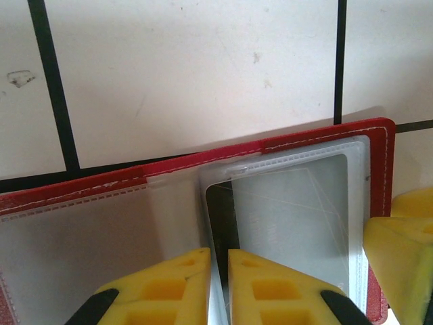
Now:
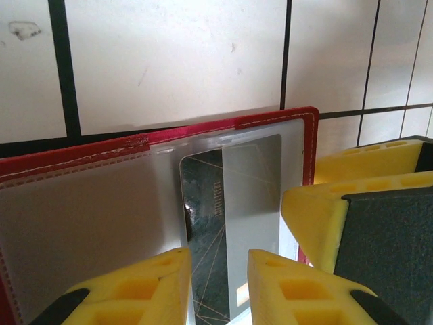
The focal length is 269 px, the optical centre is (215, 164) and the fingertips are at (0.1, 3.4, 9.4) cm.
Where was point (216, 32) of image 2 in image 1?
[231, 44]
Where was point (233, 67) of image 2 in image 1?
[257, 80]
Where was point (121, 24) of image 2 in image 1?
[113, 55]
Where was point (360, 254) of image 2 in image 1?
out of view
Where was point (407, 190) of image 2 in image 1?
out of view
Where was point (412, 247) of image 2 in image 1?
out of view
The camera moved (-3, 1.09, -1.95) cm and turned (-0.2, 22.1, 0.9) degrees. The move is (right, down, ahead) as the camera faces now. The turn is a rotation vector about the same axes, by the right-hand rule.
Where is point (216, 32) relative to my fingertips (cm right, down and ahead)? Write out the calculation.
Same point in image 1: (231, 44)
Lens distortion: small
With the camera's turn undone = (231, 44) rotated by (0.2, -22.1, -0.9) degrees = (122, 37)
Parallax in x = 122 − 216 = -94 px
Pixels from centre = 122 − 215 = -93 px
Depth = (focal length × move right − pixels from centre × move ahead) / parallax = (269 × (-3) − (-93) × (-1.95)) / (-94) = (-807 − 181.35) / (-94) = -988.35 / (-94) = 10.5 cm
Right of the camera = (x − centre x) × depth / focal length = (216 − 215) × 10.5 / 269 = 0.0 cm
Down from the camera = (y − centre y) × depth / focal length = (32 − 164) × 10.5 / 269 = -5.2 cm
From the fingertips = (right, down, depth) − fingertips = (0.0, -5.2, 10.5) − (0.1, 3.4, 9.4) = (-0.1, -8.6, 1.1) cm
Would closing now pinch that exact spot? no
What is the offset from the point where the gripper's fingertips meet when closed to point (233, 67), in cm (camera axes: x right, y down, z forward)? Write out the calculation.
Same point in image 1: (257, 80)
Lens distortion: small
With the camera's turn undone = (257, 80) rotated by (0.2, -22.1, -0.9) degrees = (150, 78)
Parallax in x = 150 − 233 = -83 px
Pixels from centre = 150 − 215 = -65 px
Depth = (focal length × move right − pixels from centre × move ahead) / parallax = (269 × (-3) − (-65) × (-1.95)) / (-83) = (-807 − 126.75) / (-83) = -933.75 / (-83) = 11.2 cm
Right of the camera = (x − centre x) × depth / focal length = (233 − 215) × 11.2 / 269 = 0.7 cm
Down from the camera = (y − centre y) × depth / focal length = (67 − 164) × 11.2 / 269 = -4.0 cm
From the fingertips = (right, down, depth) − fingertips = (0.7, -4.0, 11.2) − (0.1, 3.4, 9.4) = (0.6, -7.4, 1.8) cm
Would closing now pinch that exact spot? no
